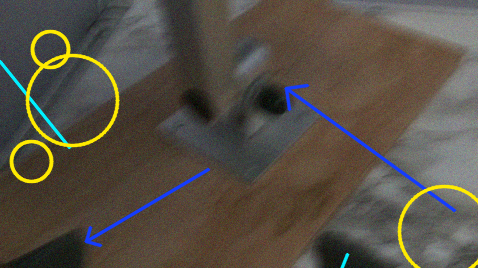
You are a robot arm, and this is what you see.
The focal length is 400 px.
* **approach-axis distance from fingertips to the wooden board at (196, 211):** 94 millimeters
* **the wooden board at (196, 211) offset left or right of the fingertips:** 10 millimeters to the left
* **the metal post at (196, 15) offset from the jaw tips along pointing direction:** 128 millimeters
